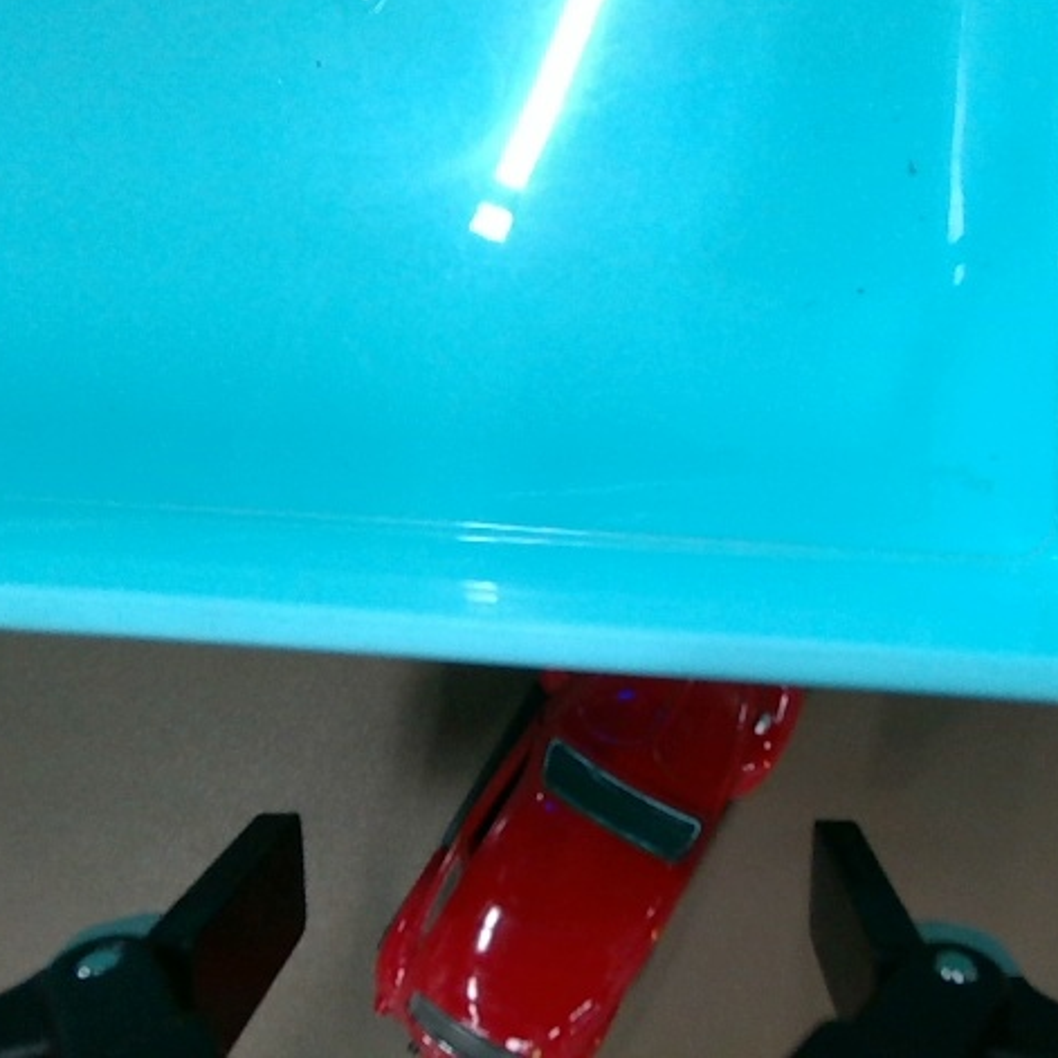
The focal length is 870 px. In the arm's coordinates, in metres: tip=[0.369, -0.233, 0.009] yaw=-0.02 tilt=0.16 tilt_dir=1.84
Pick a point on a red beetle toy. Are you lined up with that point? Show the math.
Red beetle toy: at (585, 879)
Where the gripper would land: (566, 838)
Error right in the picture: about 0.004 m
Error up in the picture: about -0.007 m
Picture right, in the arm's axes = (cos(yaw), sin(yaw)) = (cos(-0.02), sin(-0.02)) = (1.000, -0.020)
Picture up, in the arm's axes = (-sin(yaw), cos(yaw)) = (0.020, 1.000)
Move = error right * picture right + error up * picture up = 0.004 * (1.000, -0.020) + (-0.007) * (0.020, 1.000) = (0.004, -0.007) m
Target = tip + move = (0.369, -0.233) + (0.004, -0.007) = (0.373, -0.240) m
Length of the move = sqrt(0.004^2 + (-0.007)^2) = 0.008 m
Lined up (within 0.02 m)? 0.008 < 0.02, so yes
